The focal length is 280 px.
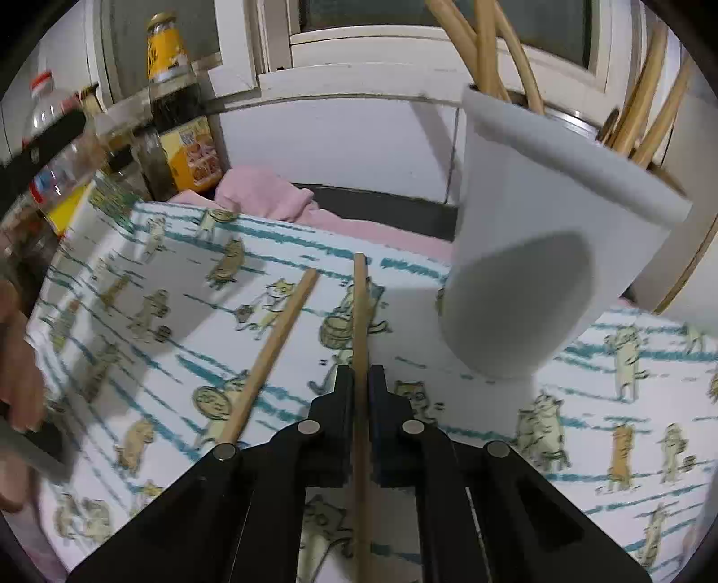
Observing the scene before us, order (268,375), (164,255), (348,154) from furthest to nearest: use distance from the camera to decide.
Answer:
(348,154) → (164,255) → (268,375)

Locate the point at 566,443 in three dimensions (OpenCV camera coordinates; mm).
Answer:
(110, 75, 102)

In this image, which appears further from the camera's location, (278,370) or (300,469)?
(278,370)

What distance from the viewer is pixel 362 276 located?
0.564 feet

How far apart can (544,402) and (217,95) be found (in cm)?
40.9

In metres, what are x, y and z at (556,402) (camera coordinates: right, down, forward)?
(0.108, 0.056, 0.118)

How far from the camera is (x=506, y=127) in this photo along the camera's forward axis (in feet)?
0.169

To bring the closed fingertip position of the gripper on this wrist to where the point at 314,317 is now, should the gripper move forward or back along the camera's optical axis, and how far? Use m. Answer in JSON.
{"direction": "forward", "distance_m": 0.032}

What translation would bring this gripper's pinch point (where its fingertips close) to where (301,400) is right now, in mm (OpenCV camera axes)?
(-31, 13, 1)

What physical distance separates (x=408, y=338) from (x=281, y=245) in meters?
0.114

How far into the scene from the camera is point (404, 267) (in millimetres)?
180

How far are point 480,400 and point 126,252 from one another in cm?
33.4

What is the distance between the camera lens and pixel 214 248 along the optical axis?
19.9 cm

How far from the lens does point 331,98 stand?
20.3cm

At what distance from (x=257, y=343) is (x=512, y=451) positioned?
137mm

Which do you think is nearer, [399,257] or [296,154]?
[399,257]

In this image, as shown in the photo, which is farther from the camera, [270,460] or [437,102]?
[437,102]

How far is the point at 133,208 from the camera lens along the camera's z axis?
0.219 meters

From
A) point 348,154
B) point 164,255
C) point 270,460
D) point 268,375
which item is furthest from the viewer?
point 348,154

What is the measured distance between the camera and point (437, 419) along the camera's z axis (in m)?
0.121

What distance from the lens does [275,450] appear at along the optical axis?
6.7 cm

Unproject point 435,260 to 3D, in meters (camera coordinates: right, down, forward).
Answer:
(0.050, -0.029, 0.182)

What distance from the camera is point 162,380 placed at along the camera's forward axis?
134 millimetres

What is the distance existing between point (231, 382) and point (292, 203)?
15.5cm

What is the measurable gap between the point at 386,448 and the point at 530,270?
0.070 meters

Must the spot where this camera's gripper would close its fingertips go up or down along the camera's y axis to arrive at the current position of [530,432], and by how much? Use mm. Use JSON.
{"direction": "down", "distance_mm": 30}

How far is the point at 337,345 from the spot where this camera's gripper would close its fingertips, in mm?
27
